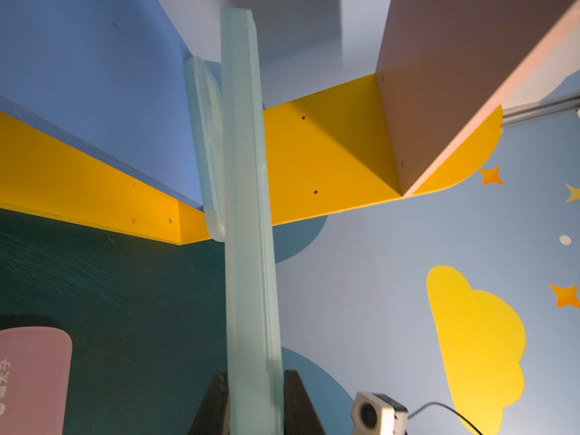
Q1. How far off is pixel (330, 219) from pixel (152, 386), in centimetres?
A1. 58.4 cm.

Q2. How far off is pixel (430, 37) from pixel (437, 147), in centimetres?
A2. 9.2 cm.

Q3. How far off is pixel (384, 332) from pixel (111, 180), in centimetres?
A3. 67.7 cm.

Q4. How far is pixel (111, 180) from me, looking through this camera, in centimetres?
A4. 30.8 cm.

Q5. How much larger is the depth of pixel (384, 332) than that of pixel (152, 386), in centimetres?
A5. 33.1 cm.

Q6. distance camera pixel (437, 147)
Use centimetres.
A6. 26.7 cm.

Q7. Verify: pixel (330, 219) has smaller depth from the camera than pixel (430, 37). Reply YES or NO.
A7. NO.

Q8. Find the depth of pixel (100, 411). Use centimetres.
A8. 24.1 cm.

